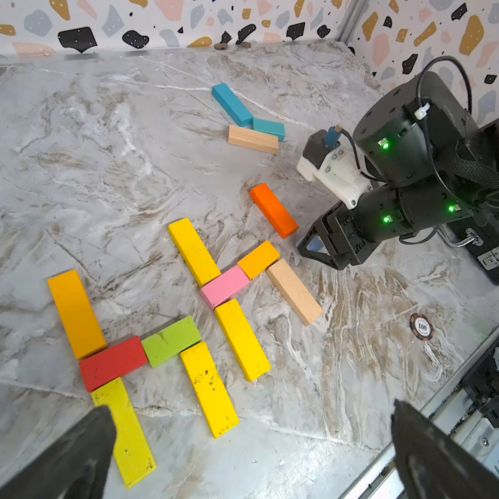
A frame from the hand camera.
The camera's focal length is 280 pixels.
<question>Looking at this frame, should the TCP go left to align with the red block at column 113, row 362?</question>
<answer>Yes.</answer>
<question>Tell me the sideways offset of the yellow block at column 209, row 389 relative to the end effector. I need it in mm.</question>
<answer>Left: 46 millimetres.</answer>
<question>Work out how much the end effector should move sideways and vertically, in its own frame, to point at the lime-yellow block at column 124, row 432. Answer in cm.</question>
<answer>Left: 12.2 centimetres, down: 17.2 centimetres.</answer>
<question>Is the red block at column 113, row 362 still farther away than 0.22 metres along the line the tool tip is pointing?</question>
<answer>No.</answer>
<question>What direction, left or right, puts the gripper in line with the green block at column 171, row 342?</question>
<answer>Left.</answer>
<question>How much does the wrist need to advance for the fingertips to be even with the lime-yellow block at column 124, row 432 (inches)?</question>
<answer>4.2 inches.</answer>
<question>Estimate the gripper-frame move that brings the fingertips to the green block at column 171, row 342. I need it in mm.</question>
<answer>Left: 90 millimetres, down: 130 millimetres, forward: 178 millimetres.</answer>
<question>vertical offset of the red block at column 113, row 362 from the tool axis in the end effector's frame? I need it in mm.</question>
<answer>Down: 131 millimetres.</answer>
